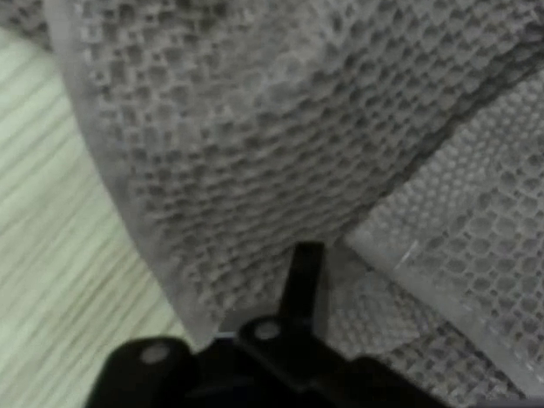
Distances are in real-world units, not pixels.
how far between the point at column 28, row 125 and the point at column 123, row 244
36 millimeters
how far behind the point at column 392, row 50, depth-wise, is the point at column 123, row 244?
24 millimeters
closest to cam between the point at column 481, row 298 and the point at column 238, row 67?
the point at column 238, row 67
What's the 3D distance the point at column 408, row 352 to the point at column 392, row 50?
84 millimeters
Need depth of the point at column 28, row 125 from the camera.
161 millimeters
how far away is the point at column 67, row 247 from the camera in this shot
165 millimeters
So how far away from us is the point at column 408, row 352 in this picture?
175 millimeters
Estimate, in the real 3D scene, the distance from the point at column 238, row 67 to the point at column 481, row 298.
89 millimeters
